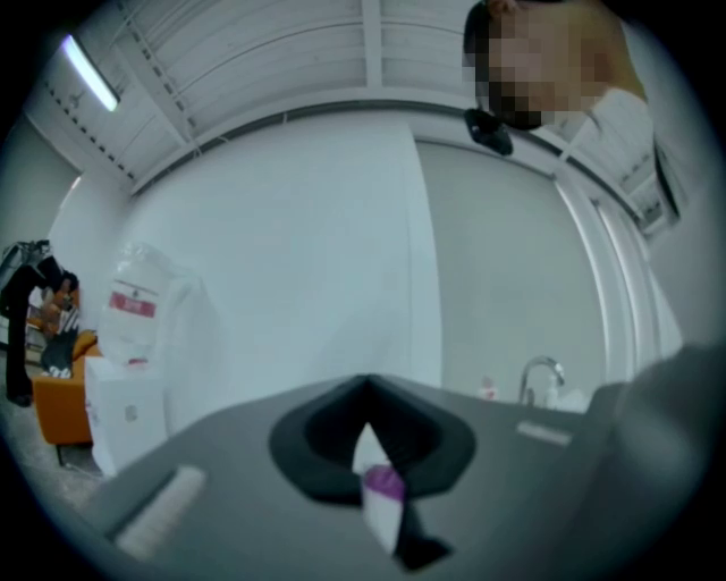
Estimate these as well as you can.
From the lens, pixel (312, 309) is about 51 centimeters away.
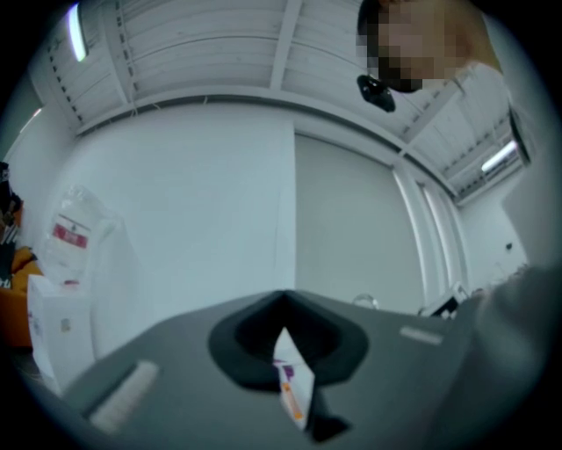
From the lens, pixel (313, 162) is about 108 centimeters away.
